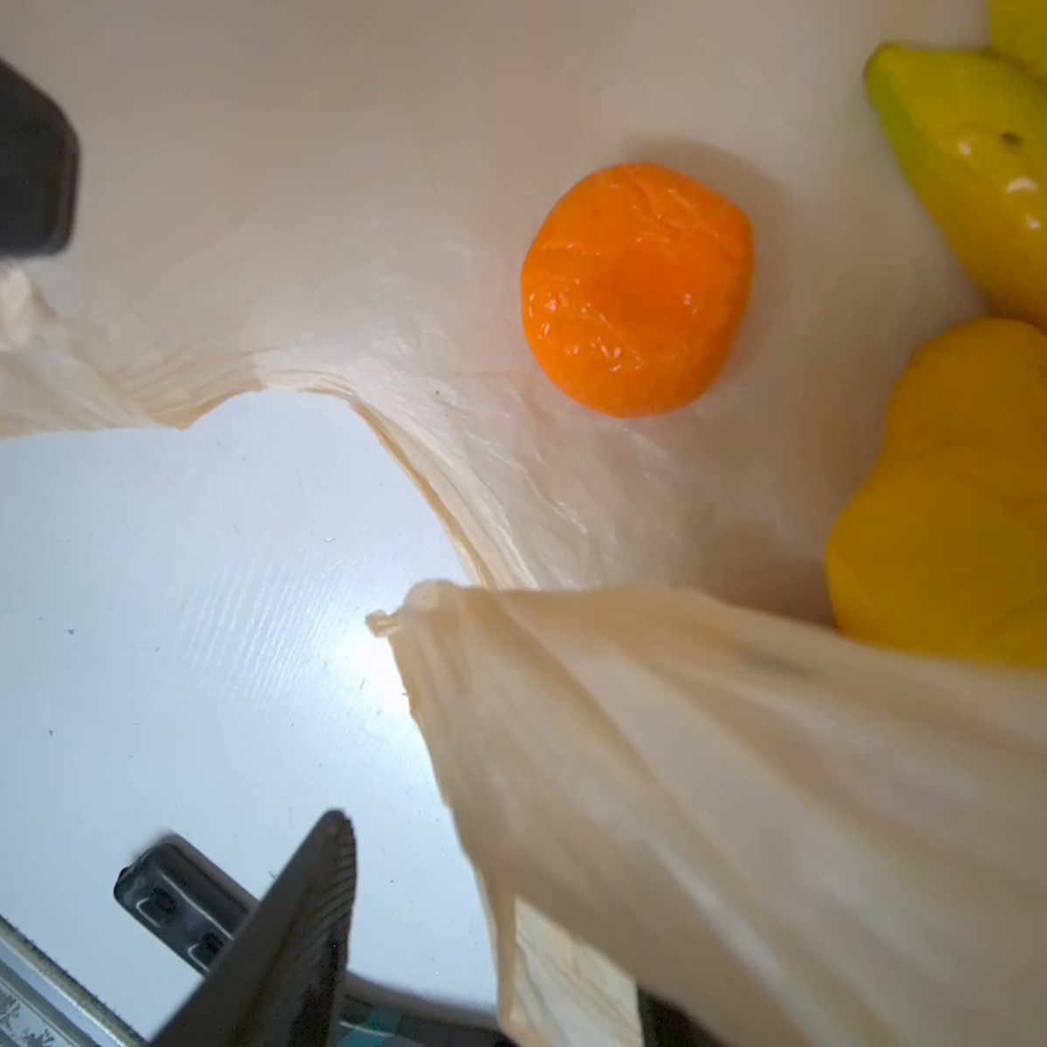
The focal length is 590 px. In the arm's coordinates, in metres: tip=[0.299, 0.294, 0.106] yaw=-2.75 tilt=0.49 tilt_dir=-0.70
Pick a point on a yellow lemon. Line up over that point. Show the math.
Yellow lemon: pixel (1010, 516)
Going straight down, the gripper lands at: (552, 673)
Offset right in the image ≈ 0.094 m
Offset up in the image ≈ 0.050 m
Image right, in the arm's axes = (cos(yaw), sin(yaw)) = (cos(-2.75), sin(-2.75)) = (-0.924, -0.382)
Image up, in the arm's axes = (-sin(yaw), cos(yaw)) = (0.382, -0.924)
Move = offset right * image right + offset up * image up = 0.094 * (-0.924, -0.382) + 0.050 * (0.382, -0.924) = (-0.068, -0.082) m
Target = tip + move = (0.299, 0.294) + (-0.068, -0.082) = (0.231, 0.212) m
Length of the move = sqrt((-0.068)^2 + (-0.082)^2) = 0.107 m
Lined up to begin with (within 0.02 m)? 0.107 >= 0.02, so no
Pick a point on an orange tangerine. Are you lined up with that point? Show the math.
Orange tangerine: pixel (638, 290)
Going straight down, the gripper lands at: (552, 673)
Offset right in the image ≈ 0.025 m
Offset up in the image ≈ 0.101 m
Image right, in the arm's axes = (cos(yaw), sin(yaw)) = (cos(-2.75), sin(-2.75)) = (-0.924, -0.382)
Image up, in the arm's axes = (-sin(yaw), cos(yaw)) = (0.382, -0.924)
Move = offset right * image right + offset up * image up = 0.025 * (-0.924, -0.382) + 0.101 * (0.382, -0.924) = (0.015, -0.103) m
Target = tip + move = (0.299, 0.294) + (0.015, -0.103) = (0.314, 0.191) m
Length of the move = sqrt(0.015^2 + (-0.103)^2) = 0.104 m
Lined up (within 0.02 m)? 0.104 >= 0.02, so no
